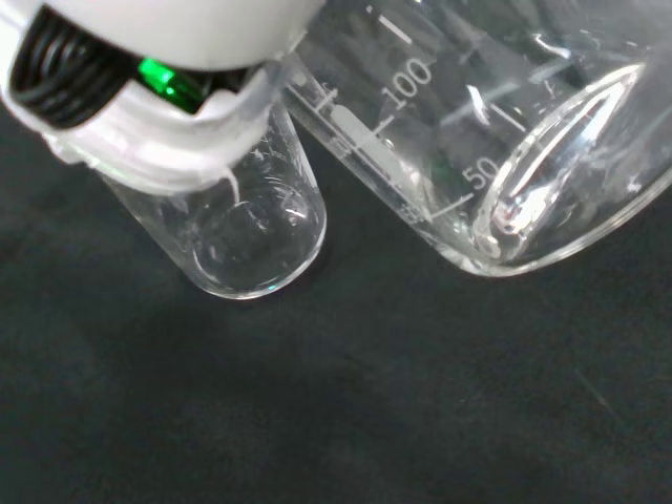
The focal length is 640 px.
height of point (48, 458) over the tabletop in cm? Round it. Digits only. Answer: 0
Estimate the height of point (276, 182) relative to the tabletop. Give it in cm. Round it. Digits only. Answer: 2
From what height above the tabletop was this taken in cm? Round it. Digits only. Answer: 21
